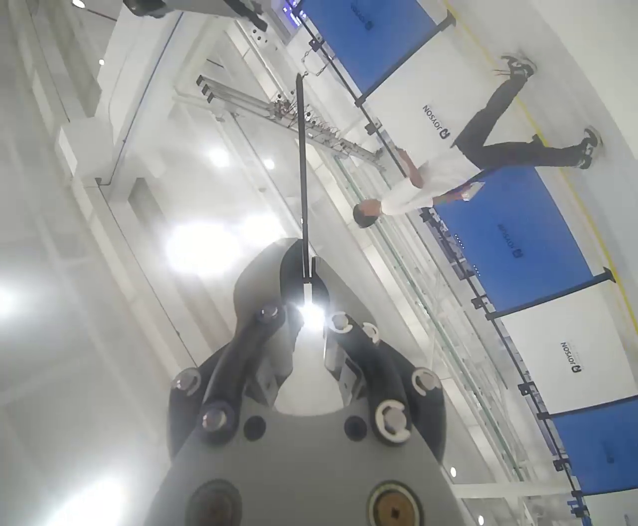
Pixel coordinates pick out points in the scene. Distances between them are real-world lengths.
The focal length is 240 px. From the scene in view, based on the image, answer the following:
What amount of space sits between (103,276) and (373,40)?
586.0 centimetres

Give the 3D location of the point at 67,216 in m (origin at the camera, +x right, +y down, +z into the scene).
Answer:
(-4.748, -0.910, 4.386)

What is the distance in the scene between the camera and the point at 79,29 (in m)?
4.129

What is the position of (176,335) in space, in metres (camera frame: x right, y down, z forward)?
(-2.740, 1.488, 4.811)

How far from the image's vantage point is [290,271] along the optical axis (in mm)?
112

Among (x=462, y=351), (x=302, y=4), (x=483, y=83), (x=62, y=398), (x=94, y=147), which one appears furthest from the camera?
(x=462, y=351)

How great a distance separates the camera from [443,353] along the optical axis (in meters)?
5.376

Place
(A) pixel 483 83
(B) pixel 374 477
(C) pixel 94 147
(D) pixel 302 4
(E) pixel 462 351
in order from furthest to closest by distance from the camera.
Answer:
1. (E) pixel 462 351
2. (C) pixel 94 147
3. (D) pixel 302 4
4. (A) pixel 483 83
5. (B) pixel 374 477

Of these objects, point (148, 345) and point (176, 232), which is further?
point (176, 232)

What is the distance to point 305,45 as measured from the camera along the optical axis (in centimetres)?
413.3

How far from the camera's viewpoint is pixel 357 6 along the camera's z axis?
2.414 meters

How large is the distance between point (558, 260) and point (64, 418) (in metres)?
6.276

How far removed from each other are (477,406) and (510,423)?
2.215 ft

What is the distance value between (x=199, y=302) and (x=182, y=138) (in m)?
3.364

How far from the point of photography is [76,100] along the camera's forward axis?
4401 millimetres

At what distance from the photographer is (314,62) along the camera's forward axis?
434.0 cm

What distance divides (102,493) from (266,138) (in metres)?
6.714

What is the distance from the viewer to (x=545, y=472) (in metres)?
3.778

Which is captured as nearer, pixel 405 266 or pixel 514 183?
pixel 514 183

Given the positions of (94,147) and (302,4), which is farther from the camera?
(94,147)

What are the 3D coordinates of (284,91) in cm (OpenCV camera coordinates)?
(-53.6, -360.2, 491.2)

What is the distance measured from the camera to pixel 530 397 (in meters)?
3.551

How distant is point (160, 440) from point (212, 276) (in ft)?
9.720
